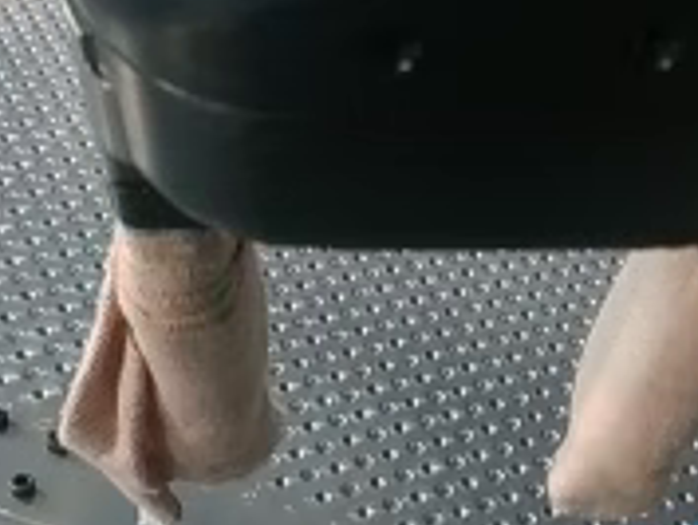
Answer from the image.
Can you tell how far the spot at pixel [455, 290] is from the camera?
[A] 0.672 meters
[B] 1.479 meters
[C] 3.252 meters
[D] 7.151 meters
[A] 0.672 meters
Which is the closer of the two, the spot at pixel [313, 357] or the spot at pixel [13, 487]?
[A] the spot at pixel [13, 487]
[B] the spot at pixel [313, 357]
[A] the spot at pixel [13, 487]
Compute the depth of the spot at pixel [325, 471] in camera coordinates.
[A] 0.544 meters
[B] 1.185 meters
[A] 0.544 meters
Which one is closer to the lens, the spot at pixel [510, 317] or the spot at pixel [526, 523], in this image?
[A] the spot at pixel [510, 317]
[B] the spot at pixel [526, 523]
[B] the spot at pixel [526, 523]
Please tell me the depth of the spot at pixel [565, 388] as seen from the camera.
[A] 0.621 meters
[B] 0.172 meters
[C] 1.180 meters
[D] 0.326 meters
[A] 0.621 meters
